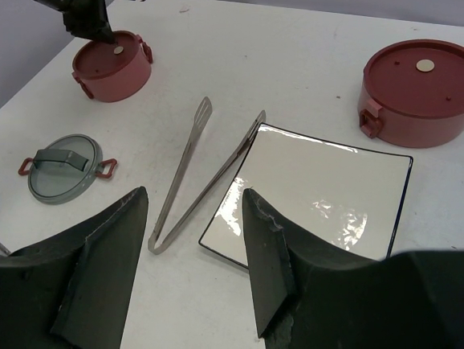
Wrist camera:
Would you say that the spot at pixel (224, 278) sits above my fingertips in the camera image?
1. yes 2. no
2.

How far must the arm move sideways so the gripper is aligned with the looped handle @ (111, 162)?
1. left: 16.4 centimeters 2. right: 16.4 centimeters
1.

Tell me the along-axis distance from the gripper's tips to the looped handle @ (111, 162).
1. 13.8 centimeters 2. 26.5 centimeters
2.

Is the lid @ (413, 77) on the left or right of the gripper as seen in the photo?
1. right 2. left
1.

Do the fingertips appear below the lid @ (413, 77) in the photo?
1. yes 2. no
1.

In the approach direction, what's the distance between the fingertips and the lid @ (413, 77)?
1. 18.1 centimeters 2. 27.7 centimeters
2.

